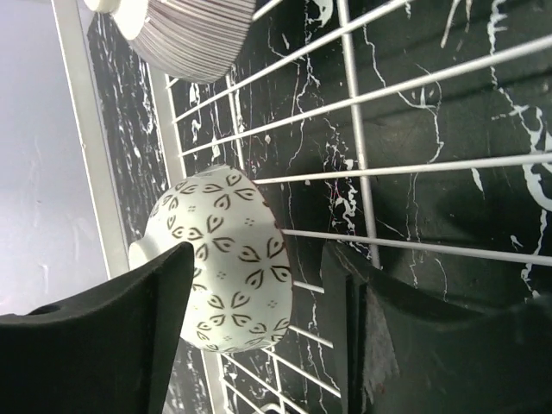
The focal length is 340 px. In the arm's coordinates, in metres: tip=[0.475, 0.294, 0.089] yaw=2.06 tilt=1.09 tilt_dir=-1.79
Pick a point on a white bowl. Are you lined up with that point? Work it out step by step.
White bowl: at (238, 310)
Going straight down, the gripper lands at: (279, 242)
Error right in the image ≈ -0.007 m
Error up in the image ≈ -0.032 m
Image right, in the arm's axes = (cos(yaw), sin(yaw)) = (cos(2.06), sin(2.06)) = (-0.470, 0.883)
Image up, in the arm's axes = (-sin(yaw), cos(yaw)) = (-0.883, -0.470)
Move = error right × image right + error up × image up = -0.007 × (-0.470, 0.883) + (-0.032) × (-0.883, -0.470) = (0.032, 0.009) m
Target = tip + move = (0.475, 0.294) + (0.032, 0.009) = (0.507, 0.303) m
Length of the move = √(0.032² + 0.009²) = 0.033 m
Lined up (within 0.02 m)? 0.033 ≥ 0.02, so no
